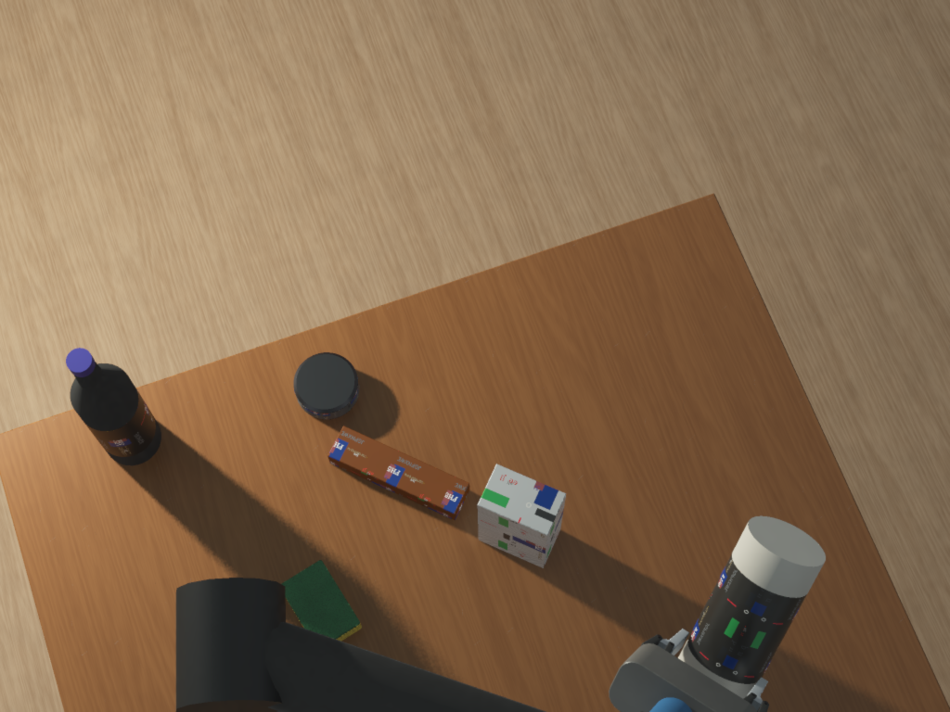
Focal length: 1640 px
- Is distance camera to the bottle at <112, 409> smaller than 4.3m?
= Yes
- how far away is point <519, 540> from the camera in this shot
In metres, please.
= 2.02
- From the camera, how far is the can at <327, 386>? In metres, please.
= 2.15
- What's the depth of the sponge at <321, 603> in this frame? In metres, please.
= 2.05
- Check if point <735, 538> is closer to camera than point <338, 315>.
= Yes
